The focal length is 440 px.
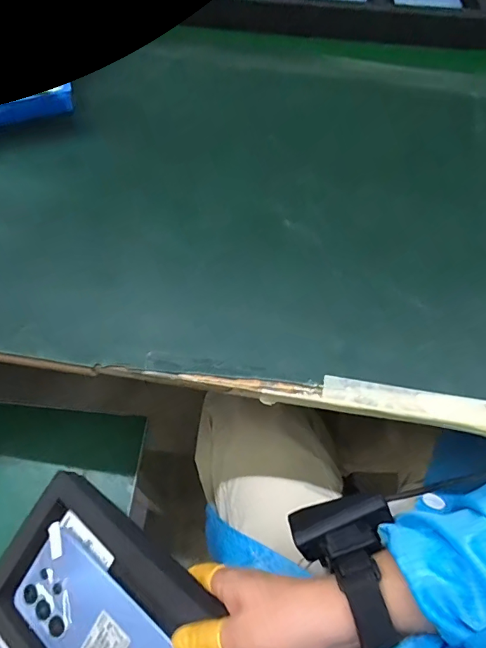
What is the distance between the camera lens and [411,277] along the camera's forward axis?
15.01 inches

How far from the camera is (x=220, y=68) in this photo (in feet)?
1.591

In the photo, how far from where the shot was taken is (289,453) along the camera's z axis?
0.473 meters

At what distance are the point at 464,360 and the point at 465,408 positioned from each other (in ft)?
0.135

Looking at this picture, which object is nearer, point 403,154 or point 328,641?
point 328,641

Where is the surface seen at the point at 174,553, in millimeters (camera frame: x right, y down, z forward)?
(-141, 470, 869)

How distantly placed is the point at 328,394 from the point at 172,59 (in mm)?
400

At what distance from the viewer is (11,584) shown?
376 mm

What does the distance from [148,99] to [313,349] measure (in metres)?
0.308

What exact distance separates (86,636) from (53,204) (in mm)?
361

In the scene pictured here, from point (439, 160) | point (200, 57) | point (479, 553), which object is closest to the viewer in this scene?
point (479, 553)

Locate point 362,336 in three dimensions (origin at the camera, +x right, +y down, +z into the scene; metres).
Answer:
(0.094, 0.011, 0.348)

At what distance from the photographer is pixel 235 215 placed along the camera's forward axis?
38.7 cm

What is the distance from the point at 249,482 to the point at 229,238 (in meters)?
0.247

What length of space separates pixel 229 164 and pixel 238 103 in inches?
3.28

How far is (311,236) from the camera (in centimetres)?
39.1

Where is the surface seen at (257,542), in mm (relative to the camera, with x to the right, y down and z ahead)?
(14, 213, 416)

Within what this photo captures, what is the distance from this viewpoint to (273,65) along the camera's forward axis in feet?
1.588

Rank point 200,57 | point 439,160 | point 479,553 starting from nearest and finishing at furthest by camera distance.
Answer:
point 479,553, point 439,160, point 200,57

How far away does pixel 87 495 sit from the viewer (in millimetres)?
382

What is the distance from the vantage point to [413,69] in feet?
1.605

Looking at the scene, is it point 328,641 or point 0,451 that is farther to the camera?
point 0,451

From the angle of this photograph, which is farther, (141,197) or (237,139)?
(237,139)
